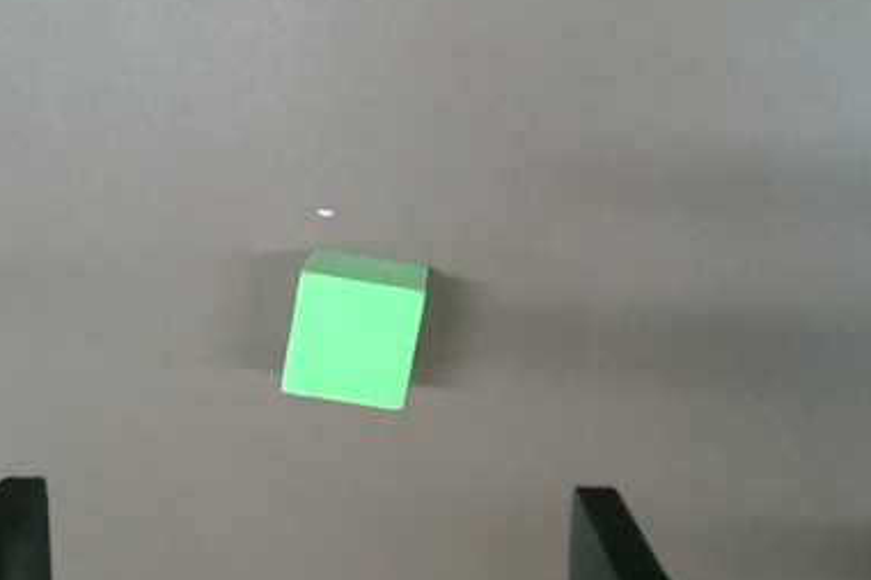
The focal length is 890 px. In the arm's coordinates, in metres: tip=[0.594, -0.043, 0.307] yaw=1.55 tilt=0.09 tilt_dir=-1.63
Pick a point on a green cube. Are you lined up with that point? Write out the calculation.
Green cube: pixel (356, 331)
Where the gripper would land: (396, 277)
Offset right in the picture ≈ -0.019 m
Offset up in the picture ≈ -0.022 m
Picture right, in the arm's axes = (cos(yaw), sin(yaw)) = (cos(1.55), sin(1.55)) = (0.021, 1.000)
Picture up, in the arm's axes = (-sin(yaw), cos(yaw)) = (-1.000, 0.021)
Move = offset right × picture right + offset up × picture up = -0.019 × (0.021, 1.000) + (-0.022) × (-1.000, 0.021) = (0.022, -0.019) m
Goal = tip + move = (0.594, -0.043) + (0.022, -0.019) = (0.616, -0.062) m
Length of the move = √(0.022² + (-0.019)²) = 0.029 m
Lined up (within 0.02 m)? 0.029 ≥ 0.02, so no
